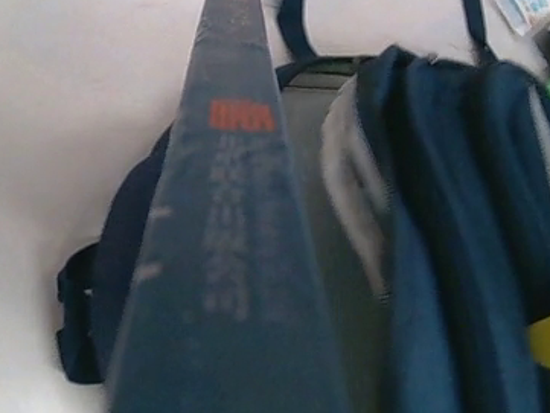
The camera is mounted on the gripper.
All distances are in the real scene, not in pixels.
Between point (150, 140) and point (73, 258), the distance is 9 cm.
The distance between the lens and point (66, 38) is 34 cm.
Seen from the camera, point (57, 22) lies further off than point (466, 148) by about 7 cm.
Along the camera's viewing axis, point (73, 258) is 30 cm out.
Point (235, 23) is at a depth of 12 cm.
